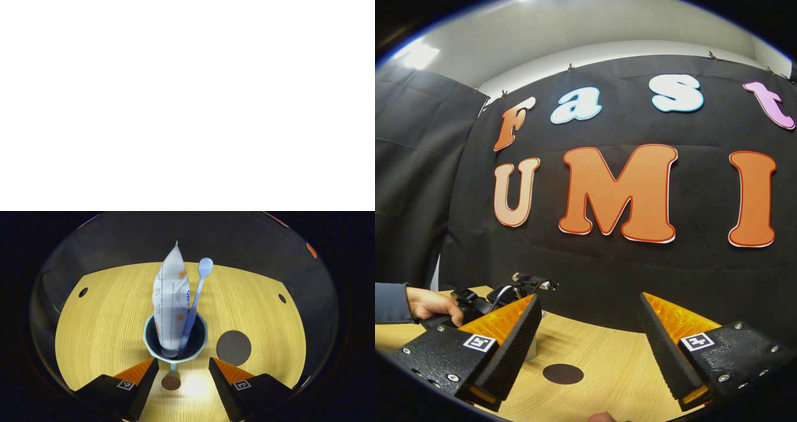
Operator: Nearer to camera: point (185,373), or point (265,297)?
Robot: point (185,373)
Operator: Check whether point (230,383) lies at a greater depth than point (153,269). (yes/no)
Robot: no
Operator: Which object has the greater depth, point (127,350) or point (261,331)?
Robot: point (261,331)
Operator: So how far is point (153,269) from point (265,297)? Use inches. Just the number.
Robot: 17.8
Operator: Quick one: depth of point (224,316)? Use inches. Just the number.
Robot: 10.1
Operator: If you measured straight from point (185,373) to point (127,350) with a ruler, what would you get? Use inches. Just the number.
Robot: 5.6
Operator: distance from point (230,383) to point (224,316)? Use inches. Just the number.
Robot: 8.1
